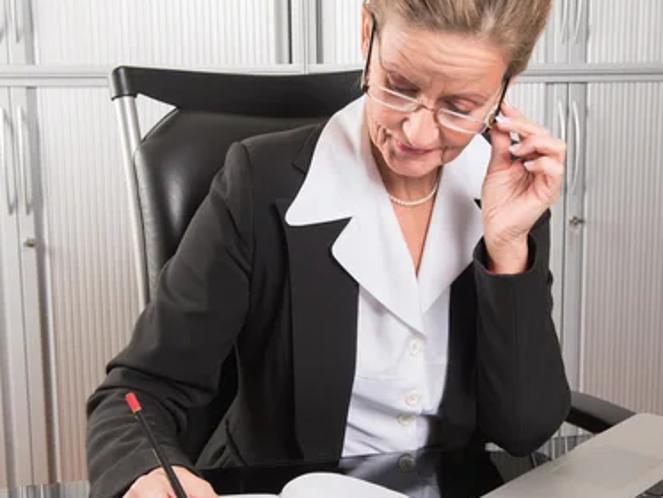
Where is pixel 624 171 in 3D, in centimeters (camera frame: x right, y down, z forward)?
(77, -20, 261)

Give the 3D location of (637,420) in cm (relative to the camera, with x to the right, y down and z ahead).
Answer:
(36, 20, 115)

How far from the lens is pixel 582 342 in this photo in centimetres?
266

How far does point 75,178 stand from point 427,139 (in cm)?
142

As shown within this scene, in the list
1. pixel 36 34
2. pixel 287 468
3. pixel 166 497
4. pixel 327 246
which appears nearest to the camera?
pixel 166 497

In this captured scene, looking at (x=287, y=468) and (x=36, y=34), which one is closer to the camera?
(x=287, y=468)

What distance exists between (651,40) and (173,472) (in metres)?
2.07

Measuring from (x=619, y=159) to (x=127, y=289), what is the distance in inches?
51.1

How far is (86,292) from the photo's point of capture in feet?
8.01

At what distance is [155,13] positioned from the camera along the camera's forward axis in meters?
2.39

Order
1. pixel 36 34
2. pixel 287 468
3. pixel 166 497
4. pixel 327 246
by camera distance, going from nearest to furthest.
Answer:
pixel 166 497 → pixel 287 468 → pixel 327 246 → pixel 36 34

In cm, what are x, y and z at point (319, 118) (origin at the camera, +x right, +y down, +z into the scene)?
(-2, -19, 145)

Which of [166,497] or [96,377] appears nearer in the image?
[166,497]

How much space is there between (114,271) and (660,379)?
148 centimetres

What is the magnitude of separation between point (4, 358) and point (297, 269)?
4.67 ft

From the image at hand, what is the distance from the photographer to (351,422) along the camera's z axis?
1.28m

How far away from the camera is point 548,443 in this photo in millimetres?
1131

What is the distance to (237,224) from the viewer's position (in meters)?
1.25

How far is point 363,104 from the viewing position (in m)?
1.34

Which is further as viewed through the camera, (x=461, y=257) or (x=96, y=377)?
(x=96, y=377)

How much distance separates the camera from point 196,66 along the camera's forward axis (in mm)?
2426

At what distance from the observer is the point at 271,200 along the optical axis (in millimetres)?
1268

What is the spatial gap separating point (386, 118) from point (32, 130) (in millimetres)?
1416
